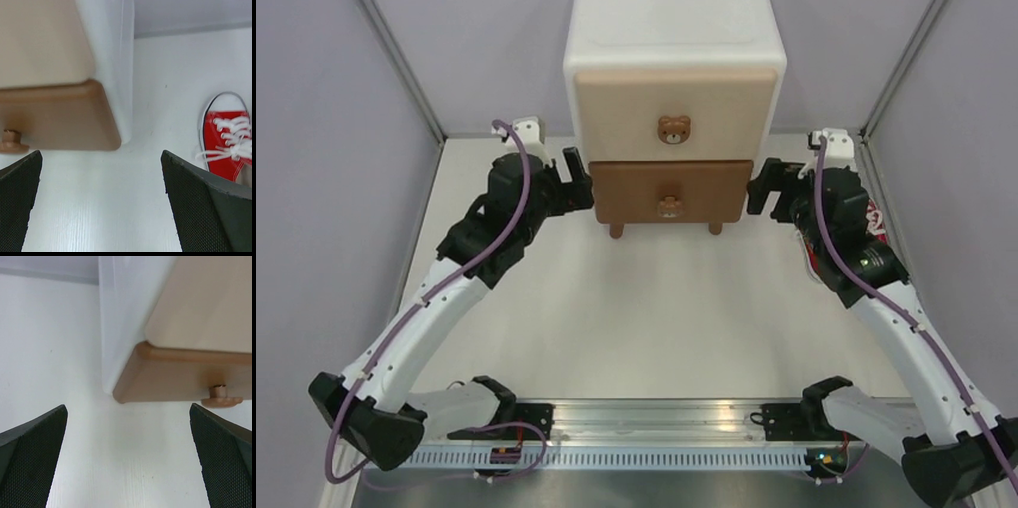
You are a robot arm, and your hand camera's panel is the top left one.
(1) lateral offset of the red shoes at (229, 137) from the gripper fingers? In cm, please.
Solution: right by 23.1
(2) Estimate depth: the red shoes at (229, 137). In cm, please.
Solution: 36.8
